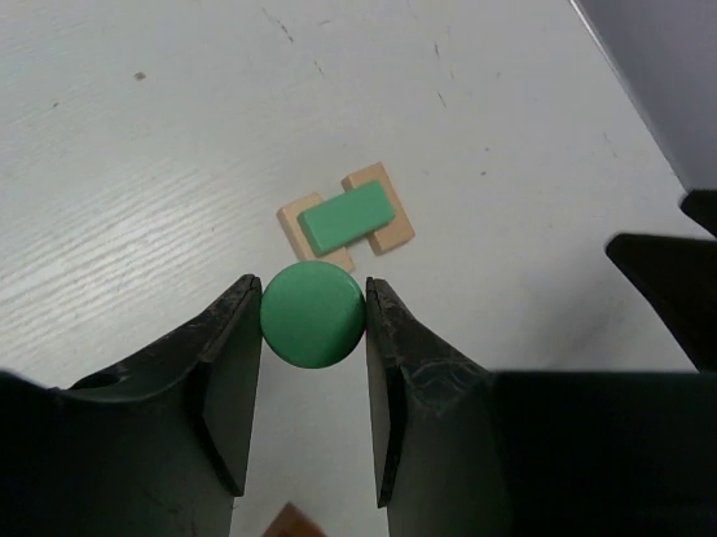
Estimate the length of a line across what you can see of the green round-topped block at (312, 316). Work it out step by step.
Physical size ~ 2.9 cm
Endpoints: (312, 262), (312, 368)
Size in the image = 368 - 262 = 106 px
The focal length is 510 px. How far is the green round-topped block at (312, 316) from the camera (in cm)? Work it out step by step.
Depth = focal length * physical size / size in the image = 510 * 2.9 / 106 = 14.0 cm
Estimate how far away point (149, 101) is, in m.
0.338
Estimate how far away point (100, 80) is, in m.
0.330
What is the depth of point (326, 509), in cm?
32.6
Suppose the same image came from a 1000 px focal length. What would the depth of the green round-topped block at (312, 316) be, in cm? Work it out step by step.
Depth = focal length * physical size / size in the image = 1000 * 2.9 / 106 = 27.4 cm
